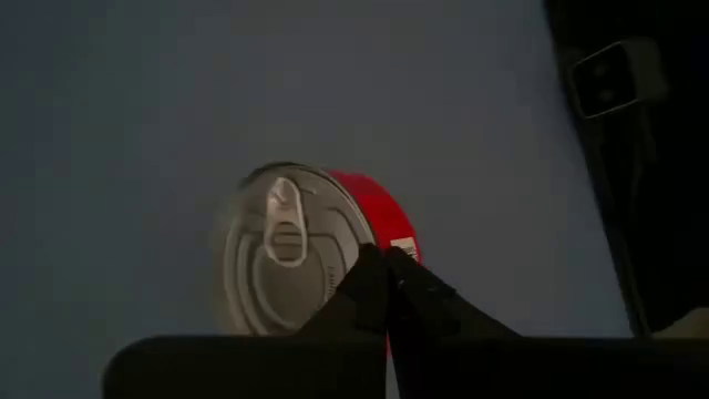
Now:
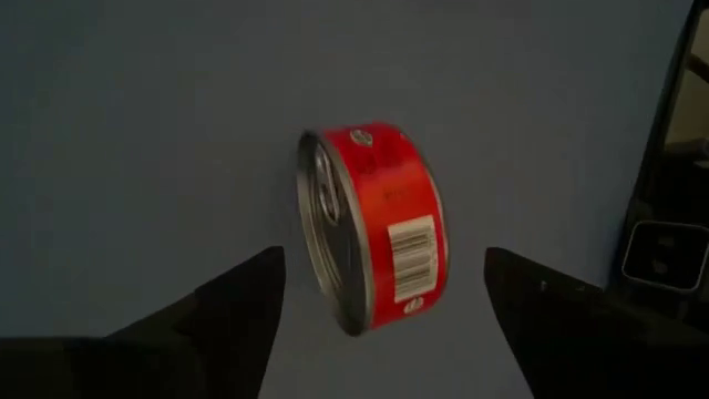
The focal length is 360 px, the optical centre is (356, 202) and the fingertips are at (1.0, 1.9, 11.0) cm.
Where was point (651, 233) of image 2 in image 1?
[587, 69]
